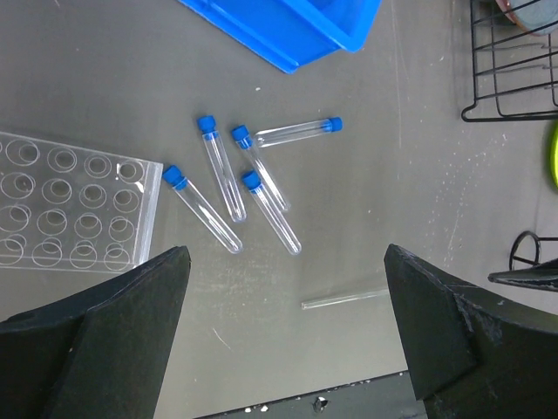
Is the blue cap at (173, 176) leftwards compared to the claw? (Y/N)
Y
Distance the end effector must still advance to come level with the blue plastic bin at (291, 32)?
16.5 cm
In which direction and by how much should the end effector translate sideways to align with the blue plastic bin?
right by 0.3 cm
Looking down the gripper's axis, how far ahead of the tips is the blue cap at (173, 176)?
9.8 cm
